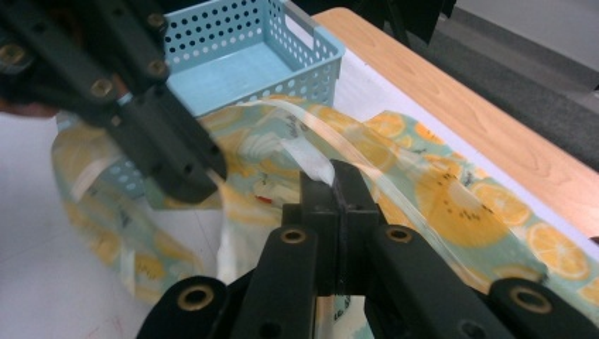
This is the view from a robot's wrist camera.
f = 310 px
Between pixel (71, 267) and pixel (360, 178), the one closer to the camera is pixel (360, 178).
Relative to the camera, pixel (481, 44) sits at a depth of 1.525 m.
Measured point to point, pixel (71, 267) and pixel (486, 126) are 0.491 m apart.
